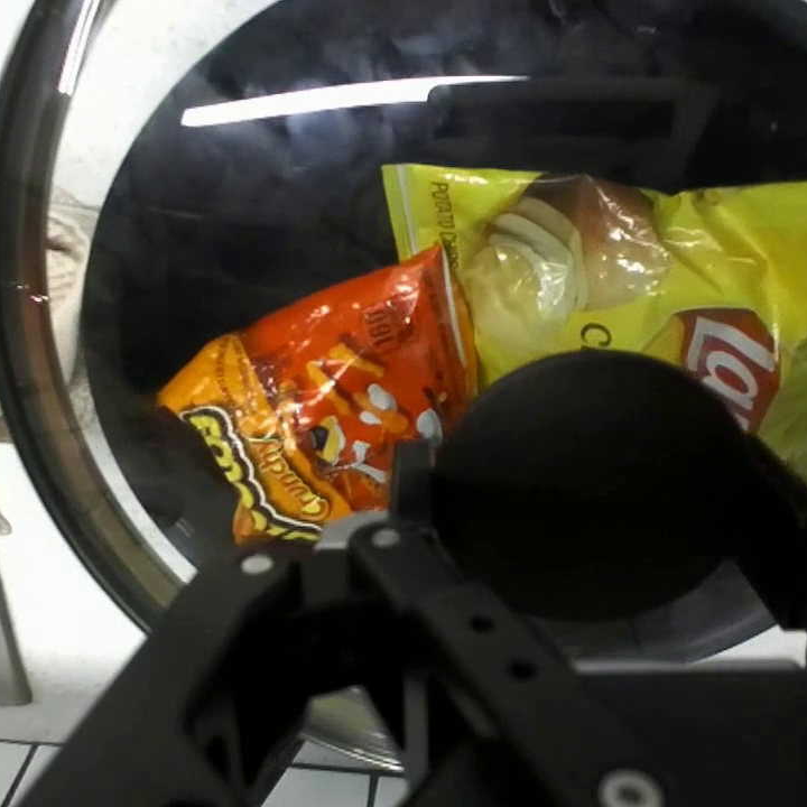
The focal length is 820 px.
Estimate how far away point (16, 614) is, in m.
0.432
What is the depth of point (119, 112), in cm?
28.4
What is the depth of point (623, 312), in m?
0.246
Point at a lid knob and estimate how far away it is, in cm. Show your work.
Position in the image: (587, 475)
Opposite edges: (512, 374), (676, 597)
Span in the image = sqrt((676 - 512)^2 + (597 - 374)^2) = 277 px
True span: about 5.2 cm
Depth = focal length * true span / span in the image = 820 * 5.2 / 277 = 15.4 cm
